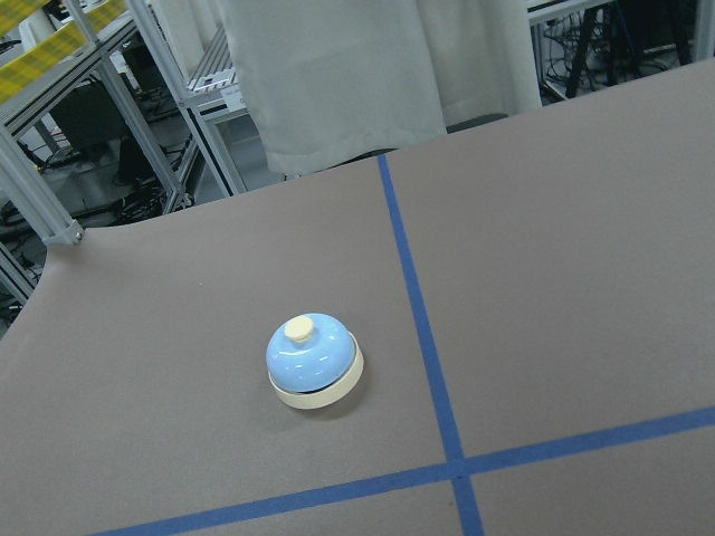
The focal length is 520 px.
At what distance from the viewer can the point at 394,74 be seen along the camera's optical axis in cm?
109.9

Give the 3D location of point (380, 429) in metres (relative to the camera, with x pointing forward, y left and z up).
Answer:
(0.325, -0.014, -0.100)

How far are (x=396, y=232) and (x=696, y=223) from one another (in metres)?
0.239

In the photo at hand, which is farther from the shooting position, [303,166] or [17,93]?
[17,93]

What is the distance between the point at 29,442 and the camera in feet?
1.329

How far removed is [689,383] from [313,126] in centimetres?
100.7

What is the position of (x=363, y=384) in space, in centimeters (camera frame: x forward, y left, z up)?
(35.7, -0.4, -7.9)

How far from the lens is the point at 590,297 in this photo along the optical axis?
0.361m

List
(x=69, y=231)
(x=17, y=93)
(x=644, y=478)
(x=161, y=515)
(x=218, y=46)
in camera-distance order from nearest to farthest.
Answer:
(x=644, y=478)
(x=161, y=515)
(x=69, y=231)
(x=218, y=46)
(x=17, y=93)

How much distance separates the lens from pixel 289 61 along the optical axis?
1.092 metres

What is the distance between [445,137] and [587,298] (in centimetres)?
30.6

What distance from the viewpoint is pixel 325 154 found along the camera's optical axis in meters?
1.216

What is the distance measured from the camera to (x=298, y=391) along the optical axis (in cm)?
34.0

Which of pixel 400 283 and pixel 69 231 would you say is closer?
pixel 400 283

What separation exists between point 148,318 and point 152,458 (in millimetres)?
165

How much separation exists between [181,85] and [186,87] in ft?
0.038

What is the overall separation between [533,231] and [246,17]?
846mm

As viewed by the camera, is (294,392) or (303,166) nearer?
(294,392)

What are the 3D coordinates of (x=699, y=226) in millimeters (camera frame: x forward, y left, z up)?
(383, -254, 33)

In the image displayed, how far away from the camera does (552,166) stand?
1.633 ft

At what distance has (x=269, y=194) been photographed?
616 millimetres

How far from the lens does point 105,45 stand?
83.30 inches

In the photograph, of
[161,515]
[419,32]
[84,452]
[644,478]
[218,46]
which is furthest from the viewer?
[218,46]
